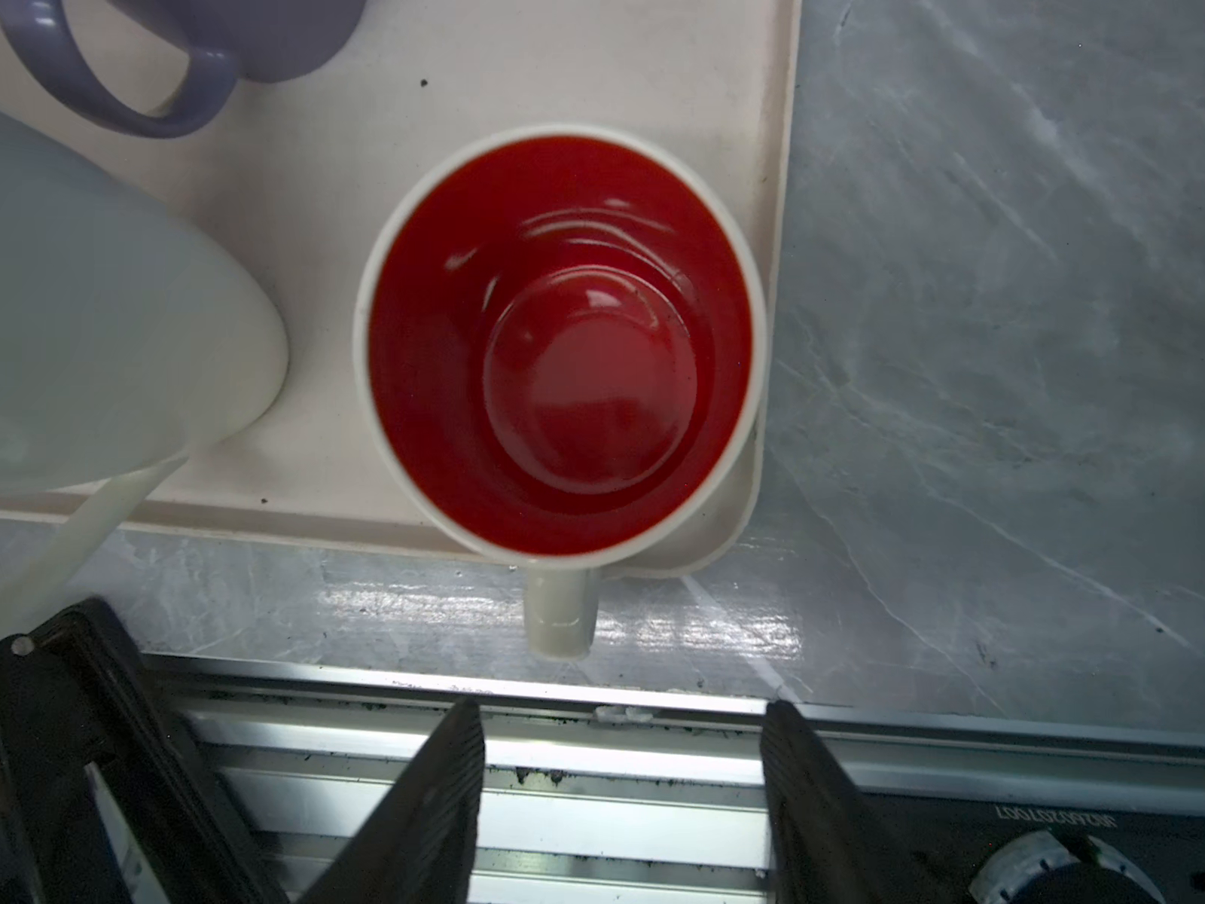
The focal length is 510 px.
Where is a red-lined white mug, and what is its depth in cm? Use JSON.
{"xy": [560, 328], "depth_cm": 16.7}
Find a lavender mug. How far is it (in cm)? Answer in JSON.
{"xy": [244, 39], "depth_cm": 15.9}
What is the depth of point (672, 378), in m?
0.168
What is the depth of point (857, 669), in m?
0.188
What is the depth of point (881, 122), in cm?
18.5
